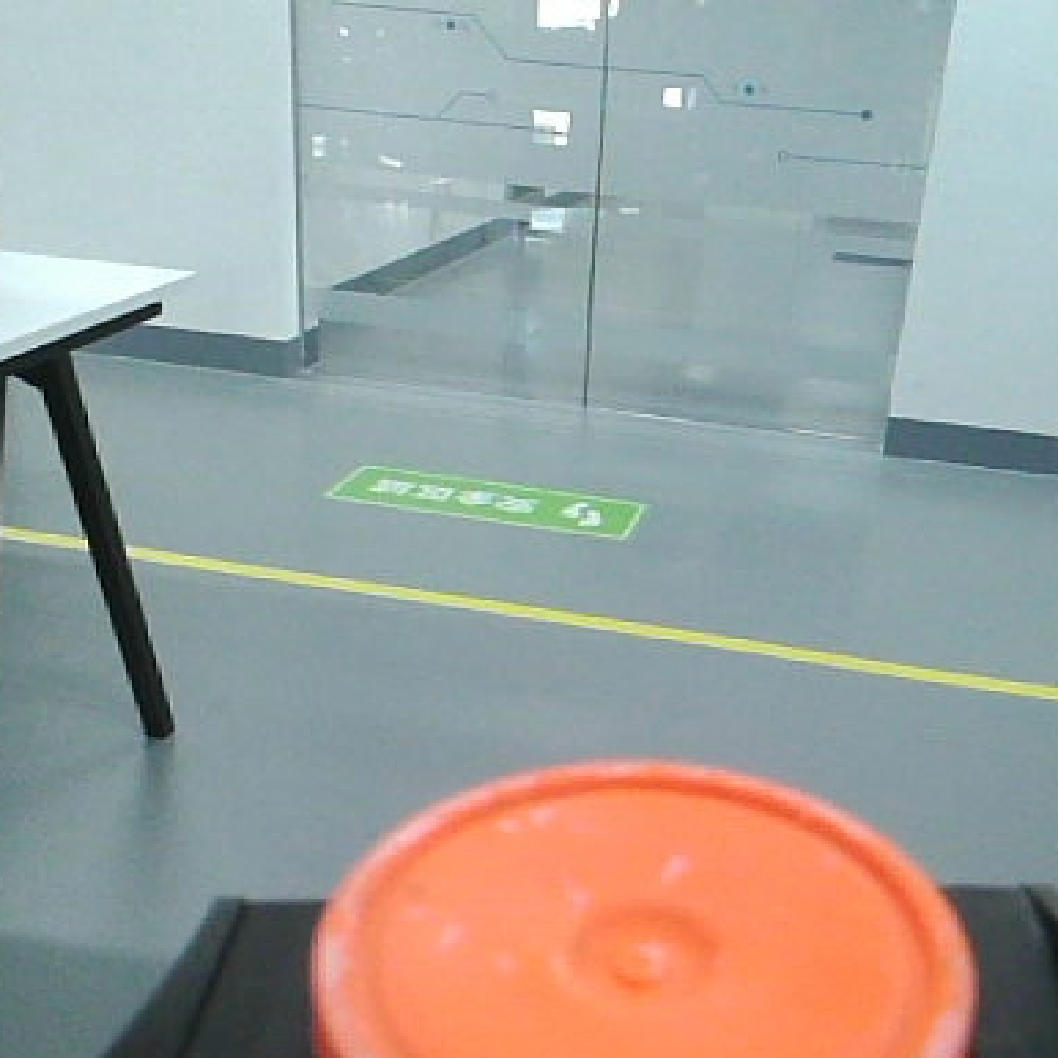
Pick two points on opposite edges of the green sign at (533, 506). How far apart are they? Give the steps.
Actual span ≈ 75.2 cm
Edges: (343, 479), (636, 521)
Span in the image = √((636 − 343)² + (521 − 479)²) = 296 px
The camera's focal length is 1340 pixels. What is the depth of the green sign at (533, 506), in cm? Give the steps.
Depth = focal length × actual span ÷ span in the image = 1340 × 75.2 ÷ 296 = 340.4 cm
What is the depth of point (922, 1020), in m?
0.082
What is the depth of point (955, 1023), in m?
0.082
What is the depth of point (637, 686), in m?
2.444
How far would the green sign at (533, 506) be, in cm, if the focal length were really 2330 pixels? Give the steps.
Depth = focal length × actual span ÷ span in the image = 2330 × 75.2 ÷ 296 = 591.9 cm
